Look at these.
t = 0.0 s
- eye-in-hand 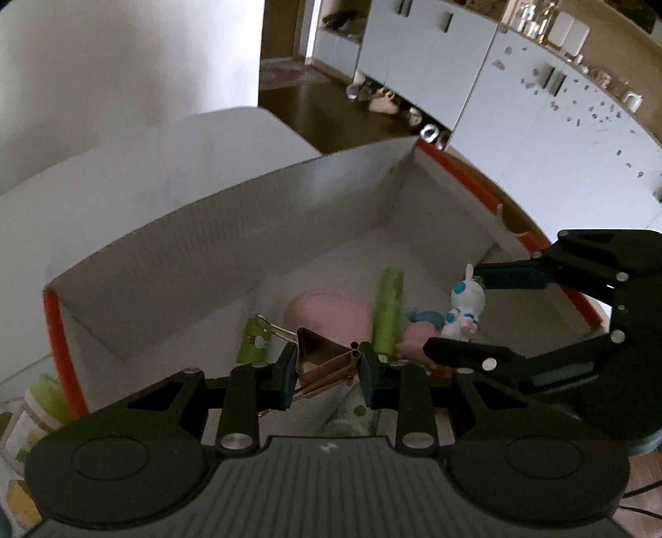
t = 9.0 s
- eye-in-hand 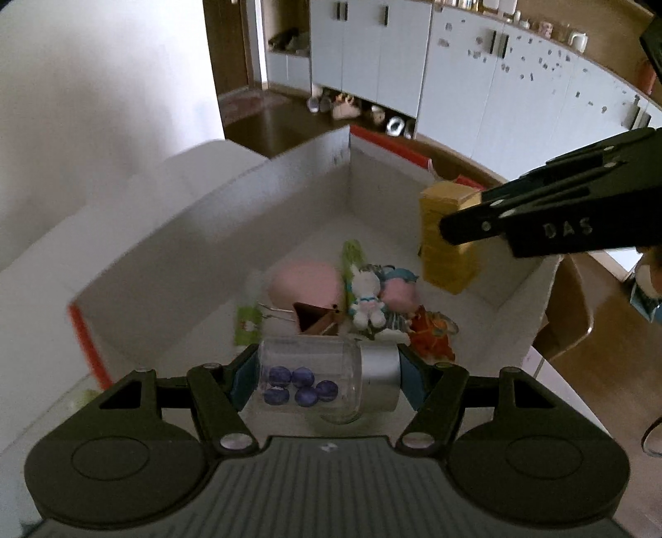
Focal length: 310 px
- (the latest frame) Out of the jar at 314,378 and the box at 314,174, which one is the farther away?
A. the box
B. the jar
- A
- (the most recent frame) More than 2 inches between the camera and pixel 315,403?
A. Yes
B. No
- A
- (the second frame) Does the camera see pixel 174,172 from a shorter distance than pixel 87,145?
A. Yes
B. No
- A
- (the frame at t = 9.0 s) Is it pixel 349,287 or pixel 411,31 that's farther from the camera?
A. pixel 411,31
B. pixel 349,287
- A
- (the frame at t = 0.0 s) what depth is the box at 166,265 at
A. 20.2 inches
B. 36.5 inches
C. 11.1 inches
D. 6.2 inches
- D
